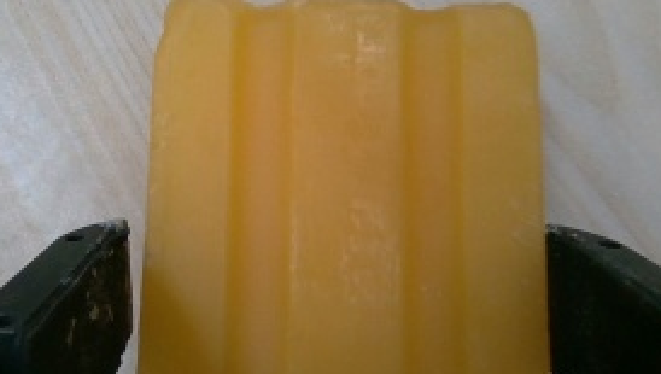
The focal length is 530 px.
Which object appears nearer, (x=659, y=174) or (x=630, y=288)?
(x=630, y=288)

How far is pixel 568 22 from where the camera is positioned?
0.141 meters

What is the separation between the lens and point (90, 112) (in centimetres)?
12.3

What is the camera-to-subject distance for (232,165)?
7.9cm

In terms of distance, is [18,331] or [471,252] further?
[471,252]

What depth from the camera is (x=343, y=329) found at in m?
0.075

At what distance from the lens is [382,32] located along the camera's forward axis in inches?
3.29

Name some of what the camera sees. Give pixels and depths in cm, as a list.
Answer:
- orange block (346, 256): 7.7 cm

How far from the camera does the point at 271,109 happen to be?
0.081 m

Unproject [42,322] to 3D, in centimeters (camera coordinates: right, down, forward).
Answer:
(-3.5, 1.6, 6.0)

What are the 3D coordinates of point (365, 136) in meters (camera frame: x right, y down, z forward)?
(0.005, -0.008, 0.080)

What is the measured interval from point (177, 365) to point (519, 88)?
0.067 meters

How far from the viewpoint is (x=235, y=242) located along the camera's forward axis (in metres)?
0.077

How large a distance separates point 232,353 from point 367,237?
0.085ft

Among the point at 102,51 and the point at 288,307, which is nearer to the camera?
the point at 288,307

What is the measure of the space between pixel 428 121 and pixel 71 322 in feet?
0.194

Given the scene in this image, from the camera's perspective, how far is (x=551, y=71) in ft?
0.457

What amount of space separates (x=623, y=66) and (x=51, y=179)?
0.145m
